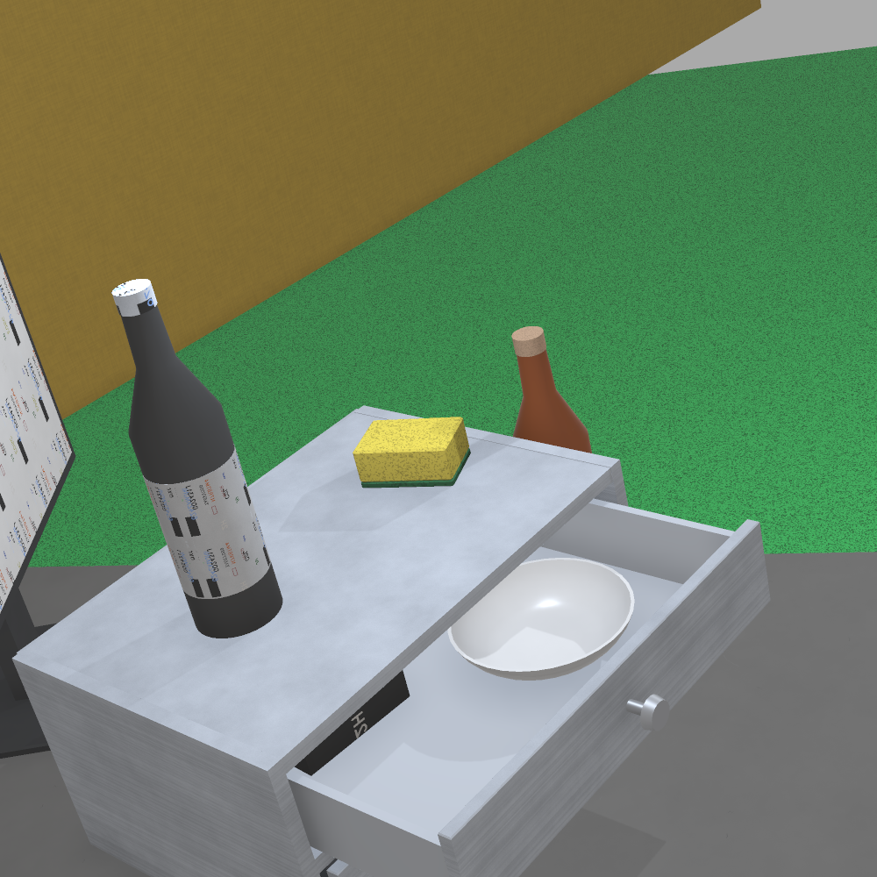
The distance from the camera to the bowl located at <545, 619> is 1.38m.
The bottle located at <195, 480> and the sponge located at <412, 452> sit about 0.26m from each other.
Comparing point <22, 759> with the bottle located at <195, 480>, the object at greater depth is point <22, 759>.
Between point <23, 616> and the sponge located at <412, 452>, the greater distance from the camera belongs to point <23, 616>.
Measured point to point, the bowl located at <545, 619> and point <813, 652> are 0.27m apart.
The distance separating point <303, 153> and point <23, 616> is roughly 3.13m.
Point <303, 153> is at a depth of 4.59m.
